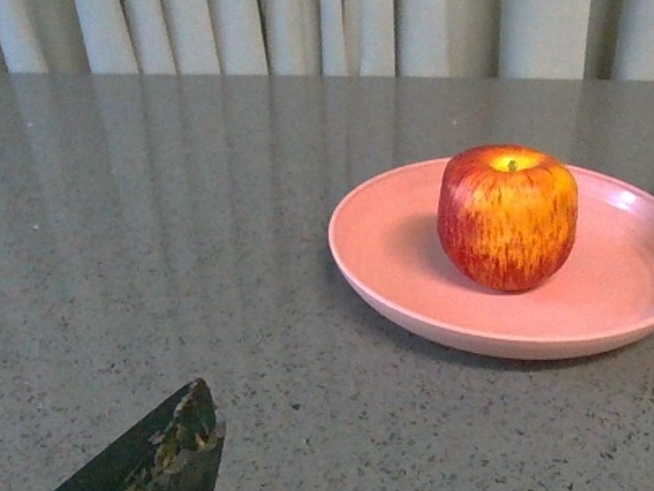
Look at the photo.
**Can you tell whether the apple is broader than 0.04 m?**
yes

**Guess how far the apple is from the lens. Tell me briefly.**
It's about 0.295 m away.

